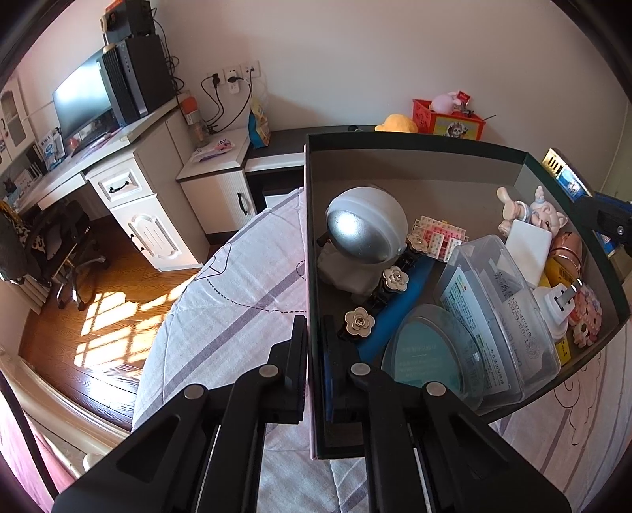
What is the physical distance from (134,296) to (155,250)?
328 millimetres

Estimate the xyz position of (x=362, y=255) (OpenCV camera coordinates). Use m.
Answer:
(0.027, -0.002, 0.126)

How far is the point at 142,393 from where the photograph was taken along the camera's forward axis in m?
0.126

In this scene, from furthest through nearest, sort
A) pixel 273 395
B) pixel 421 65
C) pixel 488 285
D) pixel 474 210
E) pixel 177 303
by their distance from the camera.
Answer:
pixel 421 65, pixel 474 210, pixel 177 303, pixel 488 285, pixel 273 395

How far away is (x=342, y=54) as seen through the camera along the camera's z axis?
2.612ft

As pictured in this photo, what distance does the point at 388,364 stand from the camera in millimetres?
115

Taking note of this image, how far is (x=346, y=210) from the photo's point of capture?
12.1cm

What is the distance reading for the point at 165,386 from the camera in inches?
5.05

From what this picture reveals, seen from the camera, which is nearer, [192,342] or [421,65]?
[192,342]

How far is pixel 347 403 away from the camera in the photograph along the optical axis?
65 millimetres

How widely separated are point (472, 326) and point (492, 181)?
9.07 inches

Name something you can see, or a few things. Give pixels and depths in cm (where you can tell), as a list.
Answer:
- white plug [553,306]
- flower hair clip [377,299]: 12.6 cm
- striped bed cover [237,299]: 16.8 cm
- pig figurine [540,213]
- dark open box [414,166]: 22.4 cm

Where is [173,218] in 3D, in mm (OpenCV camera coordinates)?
(-564, -169, 872)

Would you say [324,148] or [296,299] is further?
[324,148]

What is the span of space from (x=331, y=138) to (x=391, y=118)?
85.6 cm

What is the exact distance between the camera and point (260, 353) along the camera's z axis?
0.143 meters

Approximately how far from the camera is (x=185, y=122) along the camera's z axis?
888mm

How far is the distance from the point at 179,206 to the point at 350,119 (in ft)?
2.981
